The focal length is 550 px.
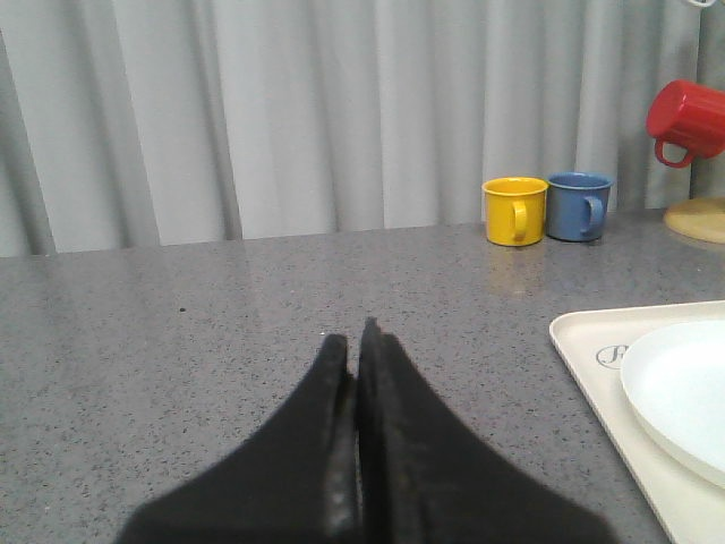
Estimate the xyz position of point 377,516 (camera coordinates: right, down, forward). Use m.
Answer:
(0.002, 0.040, 0.083)

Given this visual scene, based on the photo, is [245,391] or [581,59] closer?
[245,391]

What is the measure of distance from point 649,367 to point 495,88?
41.0 centimetres

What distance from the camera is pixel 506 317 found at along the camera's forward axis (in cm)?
51.2

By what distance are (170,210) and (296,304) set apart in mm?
290

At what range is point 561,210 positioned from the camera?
0.663m

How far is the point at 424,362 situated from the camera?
0.453m

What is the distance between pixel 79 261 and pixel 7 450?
1.304 feet

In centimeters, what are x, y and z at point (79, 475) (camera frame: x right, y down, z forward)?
(-18.4, 14.8, 36.3)

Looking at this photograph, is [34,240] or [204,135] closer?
[204,135]

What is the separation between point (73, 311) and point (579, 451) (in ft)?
1.694

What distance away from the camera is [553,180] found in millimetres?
701

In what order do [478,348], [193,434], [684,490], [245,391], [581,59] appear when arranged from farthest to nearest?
1. [581,59]
2. [478,348]
3. [245,391]
4. [193,434]
5. [684,490]

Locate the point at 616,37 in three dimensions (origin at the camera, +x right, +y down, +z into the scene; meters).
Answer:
(0.305, -0.252, 0.676)

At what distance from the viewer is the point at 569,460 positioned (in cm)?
34.1

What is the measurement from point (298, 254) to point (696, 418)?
0.470 meters

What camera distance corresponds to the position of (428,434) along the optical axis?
0.255ft

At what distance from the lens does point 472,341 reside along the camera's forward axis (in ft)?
1.568

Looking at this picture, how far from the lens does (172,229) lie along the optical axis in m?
0.771

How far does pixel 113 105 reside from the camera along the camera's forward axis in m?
0.728

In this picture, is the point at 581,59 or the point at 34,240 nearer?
the point at 581,59

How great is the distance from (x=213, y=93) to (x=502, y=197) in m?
0.392

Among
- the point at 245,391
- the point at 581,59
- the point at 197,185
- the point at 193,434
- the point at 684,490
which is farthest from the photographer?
the point at 197,185
